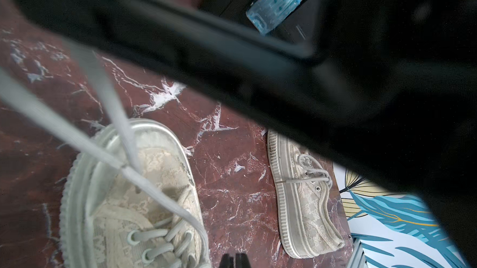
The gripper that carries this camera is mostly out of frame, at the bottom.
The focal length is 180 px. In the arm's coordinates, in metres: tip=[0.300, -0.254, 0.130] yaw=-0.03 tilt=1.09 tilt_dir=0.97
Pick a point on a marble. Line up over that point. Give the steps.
Marble: pixel (23, 160)
Going straight down, the gripper lands at: (179, 253)
Offset right in the image ~ -0.096 m
Offset up in the image ~ 0.058 m
Image right, in the arm's axes = (cos(yaw), sin(yaw)) = (cos(-0.03), sin(-0.03)) = (1.000, -0.030)
Image up, in the arm's axes = (-sin(yaw), cos(yaw)) = (0.030, 1.000)
Move = offset right * image right + offset up * image up = -0.096 * (1.000, -0.030) + 0.058 * (0.030, 1.000) = (-0.094, 0.061) m
Goal = tip + move = (0.300, -0.254) + (-0.094, 0.061) = (0.206, -0.193) m
Length of the move = sqrt((-0.094)**2 + 0.061**2) = 0.112 m
Already lined up (within 0.02 m)? 0.112 >= 0.02, so no
